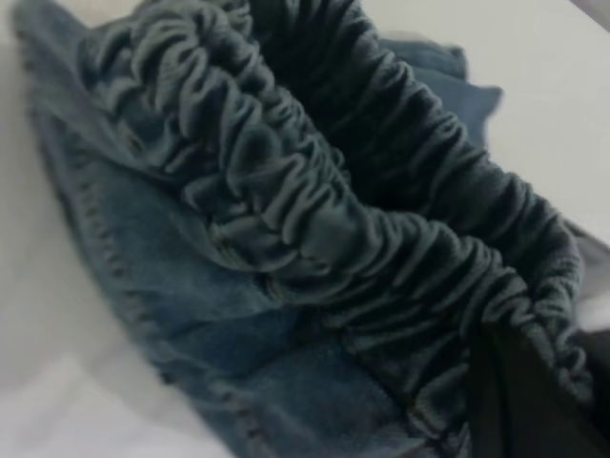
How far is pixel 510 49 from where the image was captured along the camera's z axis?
21.86 inches

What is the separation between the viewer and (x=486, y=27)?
0.53m

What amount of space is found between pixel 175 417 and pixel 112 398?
0.131 feet

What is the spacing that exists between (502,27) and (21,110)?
1.422 ft

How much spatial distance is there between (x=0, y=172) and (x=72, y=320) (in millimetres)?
80

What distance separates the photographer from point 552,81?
606mm

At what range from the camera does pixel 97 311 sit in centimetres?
30.6

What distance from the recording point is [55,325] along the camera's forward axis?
0.958ft

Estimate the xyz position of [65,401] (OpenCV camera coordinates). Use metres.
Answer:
(-0.123, 0.083, 0.296)

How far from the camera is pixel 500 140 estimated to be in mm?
546

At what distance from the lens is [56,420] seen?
29.3 centimetres

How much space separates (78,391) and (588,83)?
0.61 m

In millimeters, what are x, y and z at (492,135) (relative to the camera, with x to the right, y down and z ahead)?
(165, -92, 536)

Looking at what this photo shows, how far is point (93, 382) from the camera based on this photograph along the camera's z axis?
0.30 m

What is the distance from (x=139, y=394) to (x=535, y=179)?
43.3 centimetres

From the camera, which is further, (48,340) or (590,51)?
(590,51)

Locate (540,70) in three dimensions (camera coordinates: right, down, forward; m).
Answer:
(0.230, -0.167, 0.592)

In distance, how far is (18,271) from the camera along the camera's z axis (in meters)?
0.28

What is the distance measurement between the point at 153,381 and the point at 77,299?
0.208ft

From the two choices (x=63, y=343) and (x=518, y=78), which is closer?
(x=63, y=343)

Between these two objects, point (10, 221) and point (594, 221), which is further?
point (594, 221)
